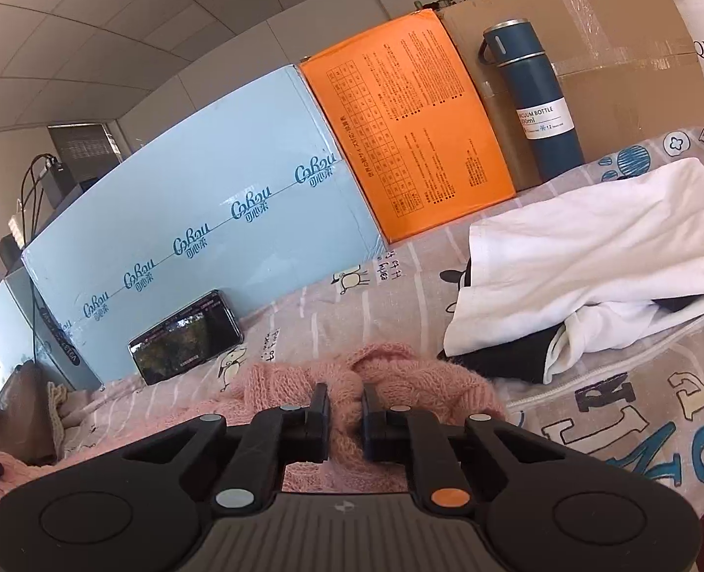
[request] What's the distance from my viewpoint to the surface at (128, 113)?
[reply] 354.2 centimetres
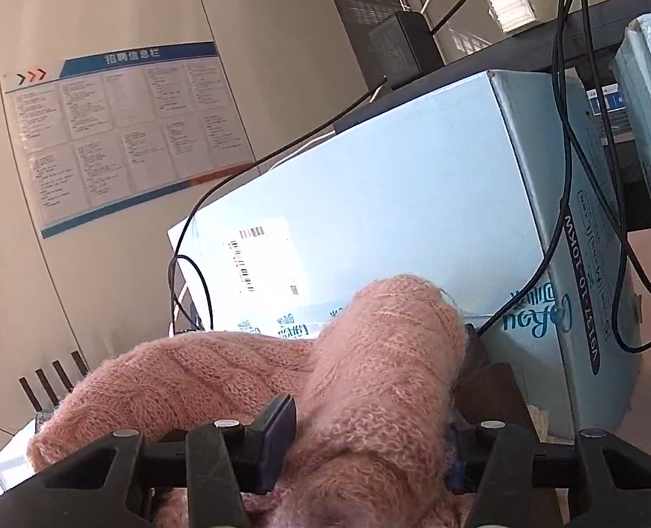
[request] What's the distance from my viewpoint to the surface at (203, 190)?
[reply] 217.0 centimetres
